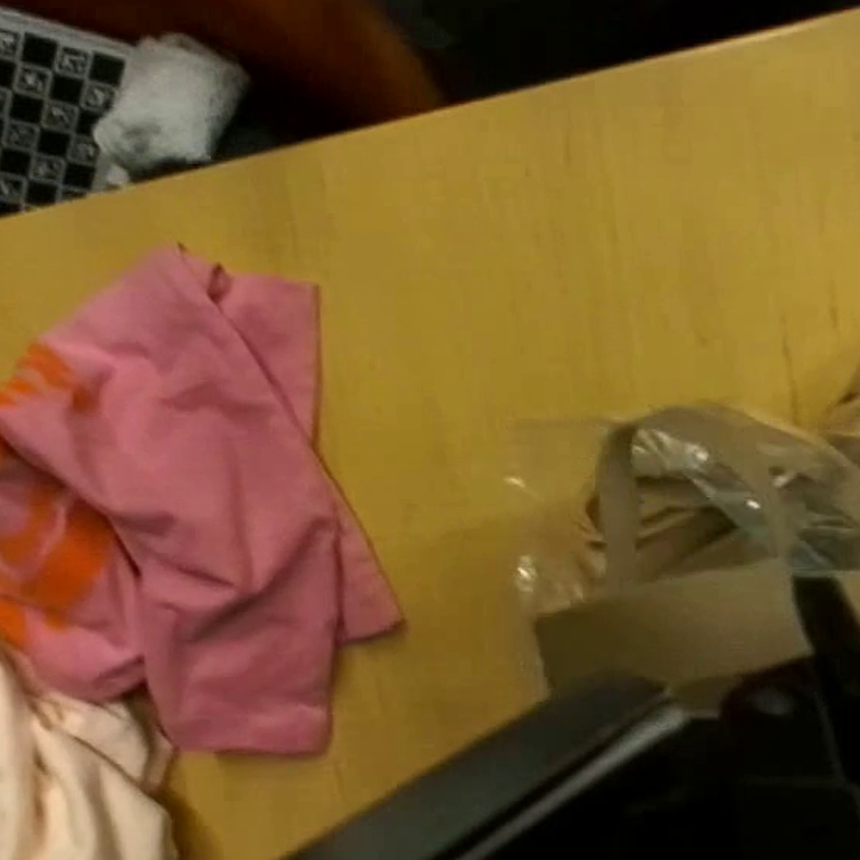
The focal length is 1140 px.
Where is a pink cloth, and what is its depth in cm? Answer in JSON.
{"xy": [171, 569], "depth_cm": 47.8}
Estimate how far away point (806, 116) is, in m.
0.426
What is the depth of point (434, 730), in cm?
52.3
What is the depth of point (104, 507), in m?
0.459
